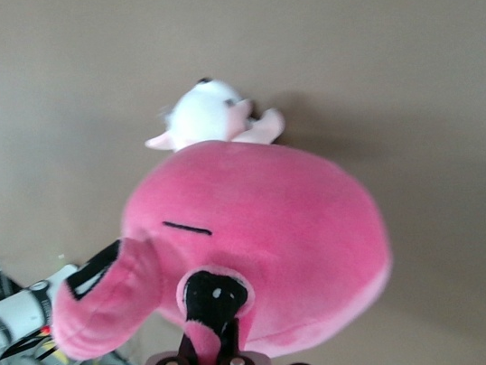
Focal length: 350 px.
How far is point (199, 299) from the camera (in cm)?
15.2
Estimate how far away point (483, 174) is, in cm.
41.8
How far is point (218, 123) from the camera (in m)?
0.435
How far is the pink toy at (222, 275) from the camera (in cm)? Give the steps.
Actual size ≈ 13.4 cm
Endpoints: (127, 202), (313, 345)
Apparent size = √((313 − 127)² + (345 − 202)²) = 235 px
Distance = focal length × actual size ÷ apparent size = 350 × 13.4 ÷ 235 = 20.0 cm
